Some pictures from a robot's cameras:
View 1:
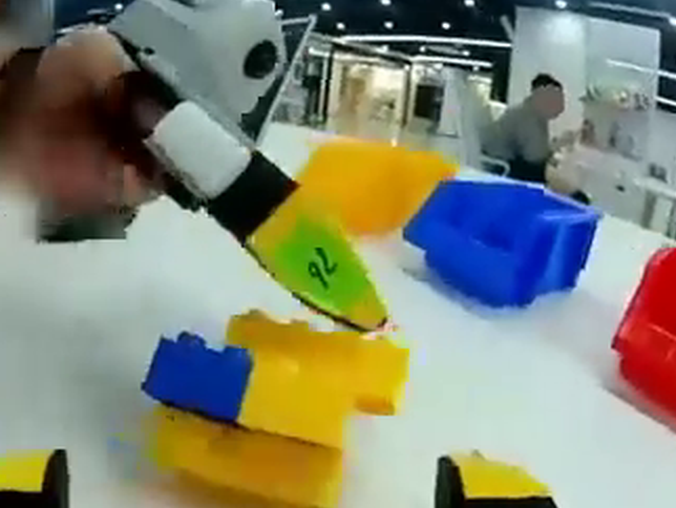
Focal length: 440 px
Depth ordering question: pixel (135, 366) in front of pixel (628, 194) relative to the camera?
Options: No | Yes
Yes
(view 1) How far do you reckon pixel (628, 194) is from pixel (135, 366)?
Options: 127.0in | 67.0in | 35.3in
127.0in
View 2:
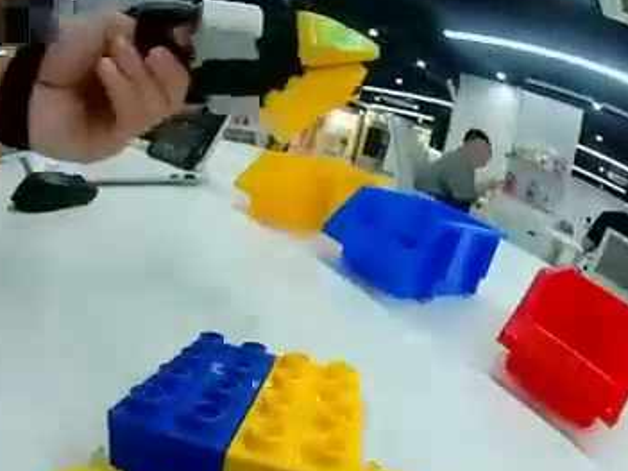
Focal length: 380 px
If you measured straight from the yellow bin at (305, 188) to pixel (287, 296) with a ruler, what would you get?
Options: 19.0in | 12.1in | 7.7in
7.7in
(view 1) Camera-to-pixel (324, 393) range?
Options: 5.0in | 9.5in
5.0in
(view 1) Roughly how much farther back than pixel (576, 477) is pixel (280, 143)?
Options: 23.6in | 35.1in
35.1in
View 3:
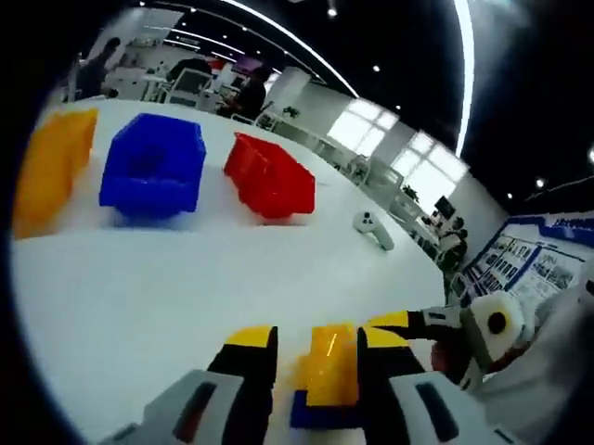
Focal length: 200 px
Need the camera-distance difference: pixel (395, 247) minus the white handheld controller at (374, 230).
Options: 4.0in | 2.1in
4.0in
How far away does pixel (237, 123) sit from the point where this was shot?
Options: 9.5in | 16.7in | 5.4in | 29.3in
29.3in
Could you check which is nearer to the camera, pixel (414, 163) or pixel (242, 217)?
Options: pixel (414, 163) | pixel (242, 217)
pixel (242, 217)
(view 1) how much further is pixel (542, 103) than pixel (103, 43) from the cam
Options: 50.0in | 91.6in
91.6in
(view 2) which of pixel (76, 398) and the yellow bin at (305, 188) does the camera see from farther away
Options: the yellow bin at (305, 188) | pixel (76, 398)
the yellow bin at (305, 188)
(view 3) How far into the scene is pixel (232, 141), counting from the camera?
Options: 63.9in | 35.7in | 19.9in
19.9in
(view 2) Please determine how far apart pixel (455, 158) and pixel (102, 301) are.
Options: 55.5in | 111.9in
111.9in
